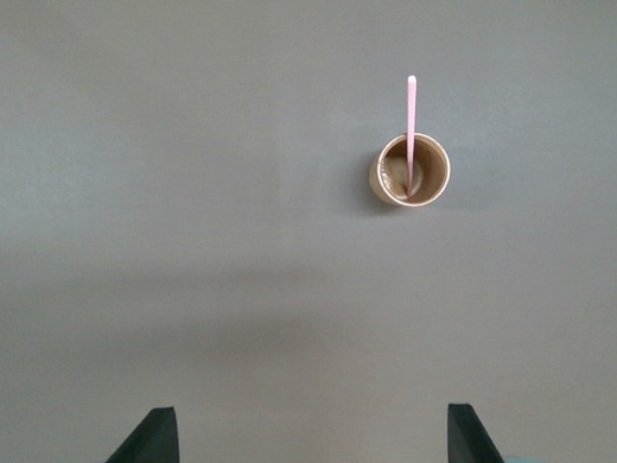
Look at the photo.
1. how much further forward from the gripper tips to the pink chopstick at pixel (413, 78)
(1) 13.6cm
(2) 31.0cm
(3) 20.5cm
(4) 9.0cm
2
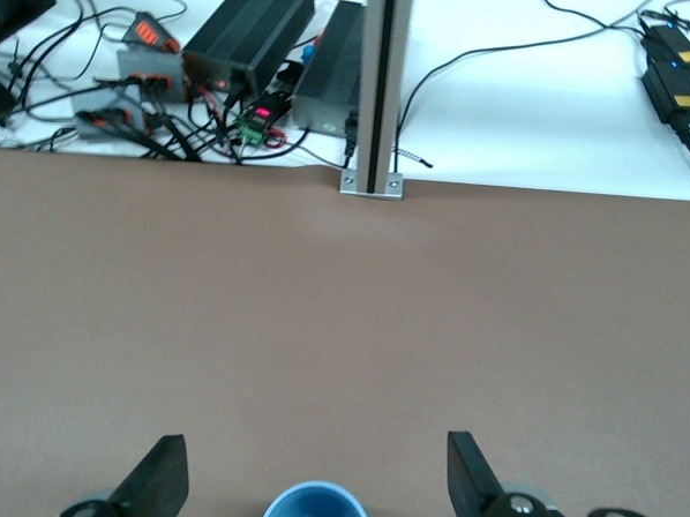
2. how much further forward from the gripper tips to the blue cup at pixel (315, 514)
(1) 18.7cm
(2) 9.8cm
1
